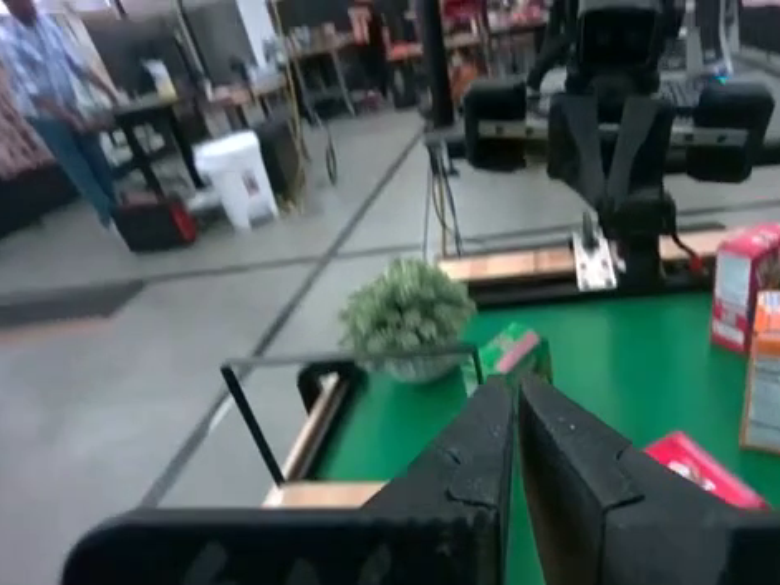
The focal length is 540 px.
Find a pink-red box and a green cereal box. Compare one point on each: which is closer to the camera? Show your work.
Pink-red box: at (755, 254), depth ~ 51.7 cm
Green cereal box: at (514, 355), depth ~ 44.6 cm
Depths: 44.6 < 51.7
Closer: green cereal box
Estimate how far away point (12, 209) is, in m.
4.592
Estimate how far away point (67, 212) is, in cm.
518.5
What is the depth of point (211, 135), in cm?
443.1
